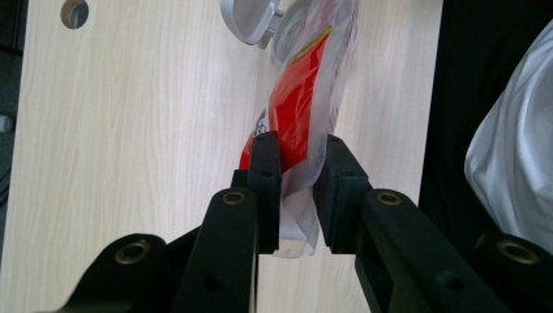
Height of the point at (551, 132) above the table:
1.8 centimetres
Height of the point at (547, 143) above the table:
1.6 centimetres
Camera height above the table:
36.7 centimetres
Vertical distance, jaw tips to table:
25.5 centimetres
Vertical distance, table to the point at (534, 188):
2.4 centimetres
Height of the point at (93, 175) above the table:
0.0 centimetres
